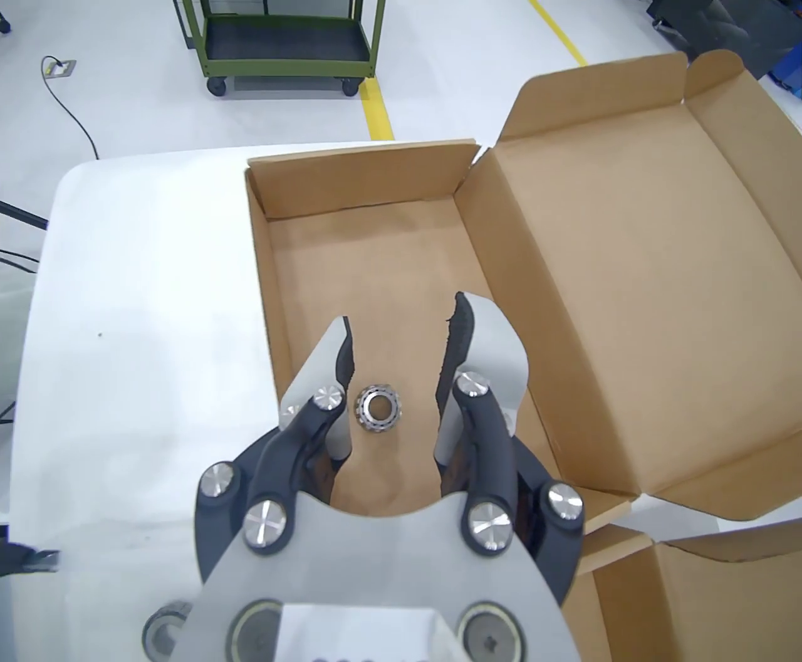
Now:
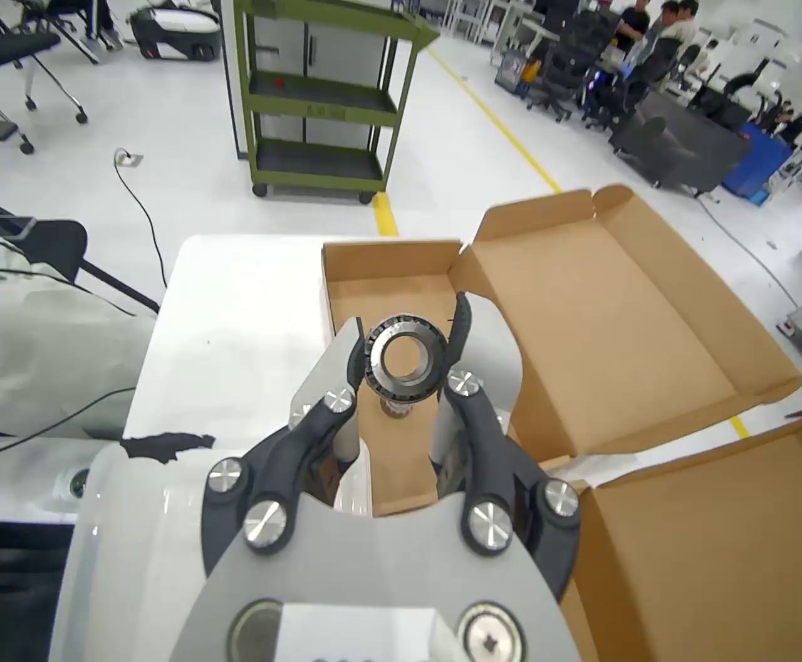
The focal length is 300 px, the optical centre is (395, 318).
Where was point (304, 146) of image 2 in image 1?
[267, 20]
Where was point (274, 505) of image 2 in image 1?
on the gripper
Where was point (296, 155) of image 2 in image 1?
[257, 34]
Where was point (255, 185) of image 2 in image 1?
[210, 80]
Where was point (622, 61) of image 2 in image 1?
out of view
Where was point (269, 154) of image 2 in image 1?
[223, 36]
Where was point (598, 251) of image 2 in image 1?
[690, 159]
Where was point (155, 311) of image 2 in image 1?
hidden
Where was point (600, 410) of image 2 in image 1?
[679, 427]
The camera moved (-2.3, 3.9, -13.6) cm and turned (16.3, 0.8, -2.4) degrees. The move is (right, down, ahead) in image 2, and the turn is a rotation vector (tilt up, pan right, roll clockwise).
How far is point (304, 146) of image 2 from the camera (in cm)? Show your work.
In image 1: (267, 20)
Lens distortion: too large to triangulate
Depth ≈ 149.6 cm
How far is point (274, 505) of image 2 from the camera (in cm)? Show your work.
In image 1: it moves with the camera, so can't triangulate
Depth ≈ 5.8 cm
